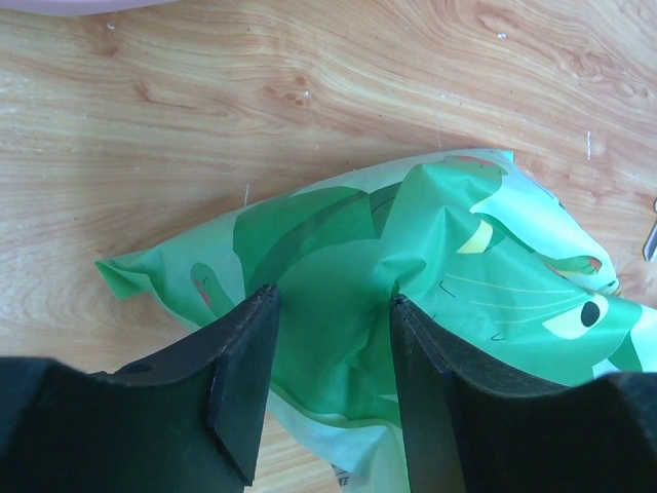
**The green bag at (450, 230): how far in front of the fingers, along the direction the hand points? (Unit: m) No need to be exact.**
0.02 m

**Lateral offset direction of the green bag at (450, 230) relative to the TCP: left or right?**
right

